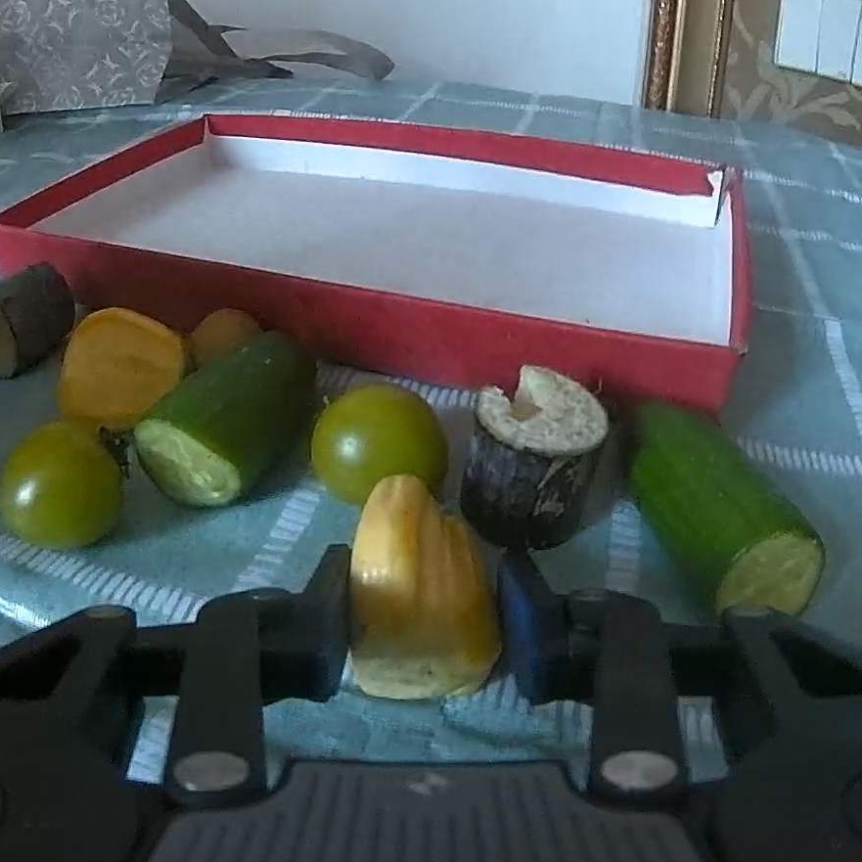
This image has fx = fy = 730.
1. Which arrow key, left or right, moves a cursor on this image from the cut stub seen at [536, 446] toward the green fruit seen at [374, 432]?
Left.
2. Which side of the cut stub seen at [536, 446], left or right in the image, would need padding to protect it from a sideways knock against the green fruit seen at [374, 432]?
Left.
